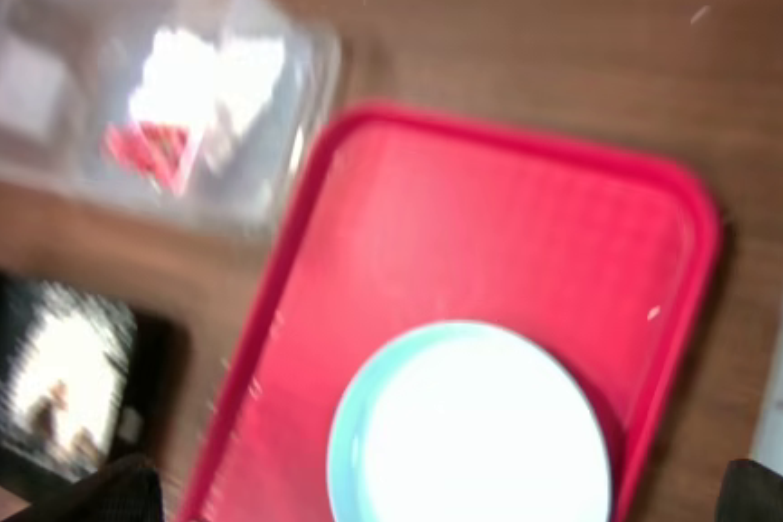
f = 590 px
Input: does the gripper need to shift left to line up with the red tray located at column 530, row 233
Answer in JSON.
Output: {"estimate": false}
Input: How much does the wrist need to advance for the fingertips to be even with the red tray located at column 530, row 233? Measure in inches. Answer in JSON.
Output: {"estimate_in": 11.5}
